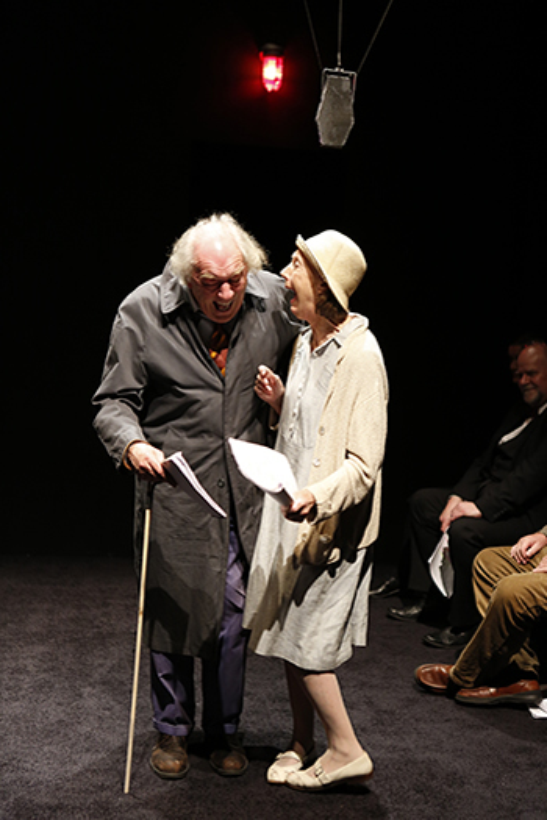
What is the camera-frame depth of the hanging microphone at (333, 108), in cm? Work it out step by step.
Edges: (337, 68), (333, 147)
Actual size across the view ~ 32.3 cm
Size in the image = sqrt((337 - 333)**2 + (147 - 68)**2) = 79 px
Focal length ~ 880 px
Depth = focal length * actual size / size in the image = 880 * 32.3 / 79 = 359.8 cm
